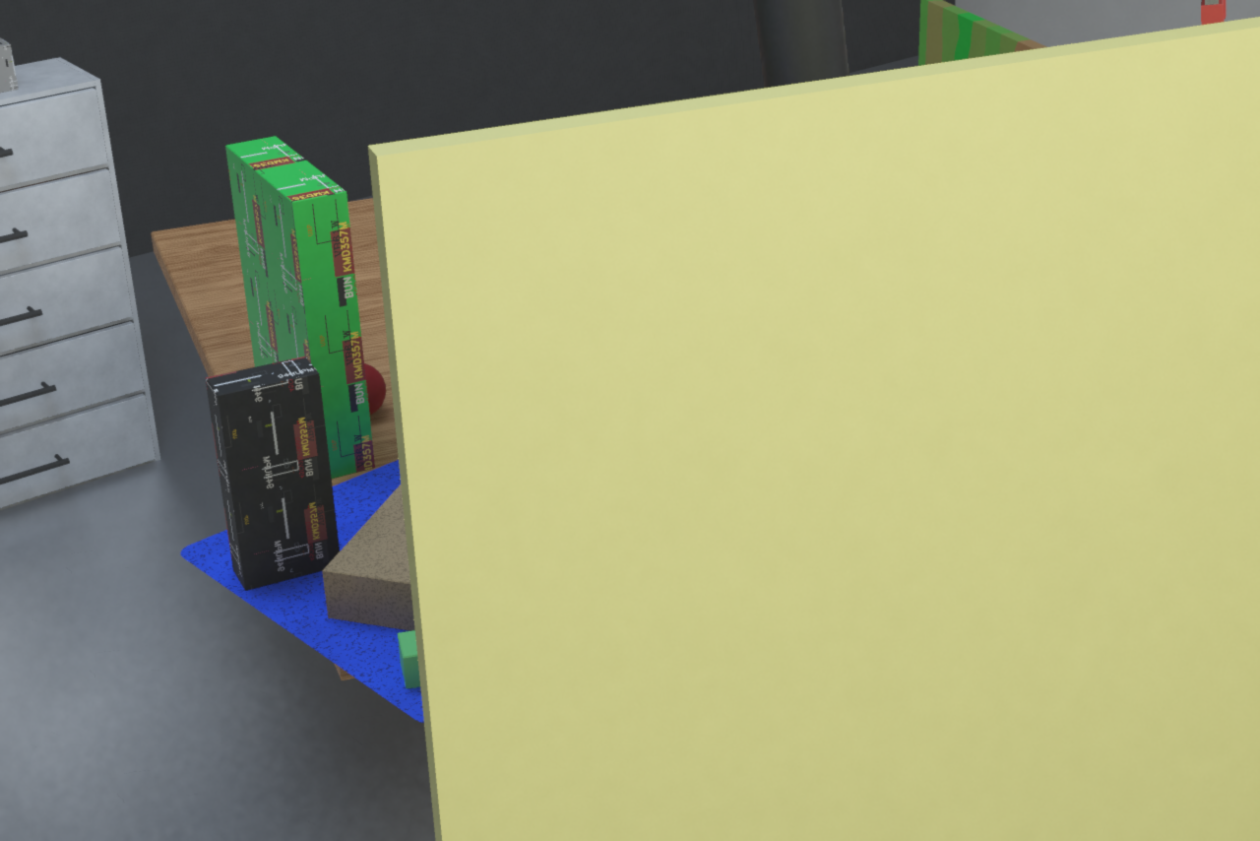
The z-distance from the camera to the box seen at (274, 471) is 5.3 feet.
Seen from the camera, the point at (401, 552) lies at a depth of 5.3 feet.
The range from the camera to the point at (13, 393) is 10.6 feet.
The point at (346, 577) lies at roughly 5.2 feet from the camera.
